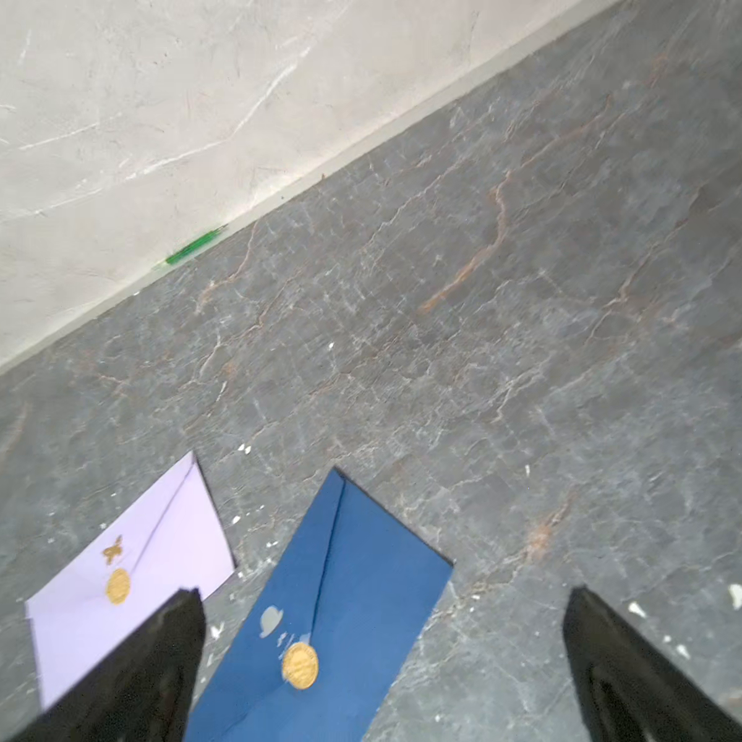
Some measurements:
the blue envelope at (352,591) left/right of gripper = left
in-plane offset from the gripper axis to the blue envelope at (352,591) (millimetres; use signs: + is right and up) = [-27, -160]
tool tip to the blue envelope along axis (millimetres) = 126
